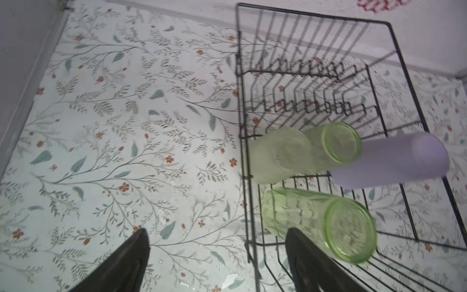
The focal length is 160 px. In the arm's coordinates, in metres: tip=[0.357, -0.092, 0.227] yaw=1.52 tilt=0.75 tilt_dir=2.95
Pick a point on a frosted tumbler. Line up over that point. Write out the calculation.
Frosted tumbler: at (398, 159)
Going straight down, the gripper lands at: (202, 208)
Offset right in the picture ≈ 0.270 m
Offset up in the picture ≈ 0.065 m
Picture right, in the arm's axes = (cos(yaw), sin(yaw)) = (cos(1.52), sin(1.52)) = (0.051, 0.999)
Picture up, in the arm's axes = (-sin(yaw), cos(yaw)) = (-0.999, 0.051)
Move = offset right × picture right + offset up × picture up = 0.270 × (0.051, 0.999) + 0.065 × (-0.999, 0.051) = (-0.051, 0.273) m
New position = tip + move = (0.357, -0.092) + (-0.051, 0.273) = (0.306, 0.181) m
Distance to move = √((-0.051)² + 0.273²) = 0.278 m
Lined up before the move (within 0.02 m)? 0.278 ≥ 0.02, so no
